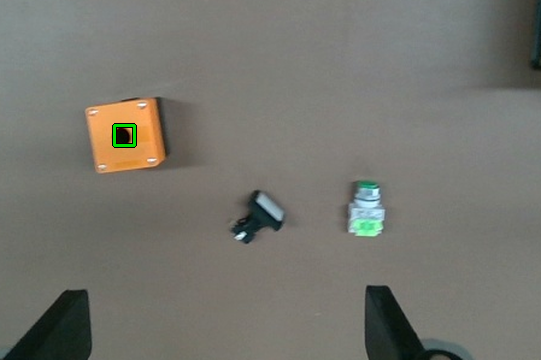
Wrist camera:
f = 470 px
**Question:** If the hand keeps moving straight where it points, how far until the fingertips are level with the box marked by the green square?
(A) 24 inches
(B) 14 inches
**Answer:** B

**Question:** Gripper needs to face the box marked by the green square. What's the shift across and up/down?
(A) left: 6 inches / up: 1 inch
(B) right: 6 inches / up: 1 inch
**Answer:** A

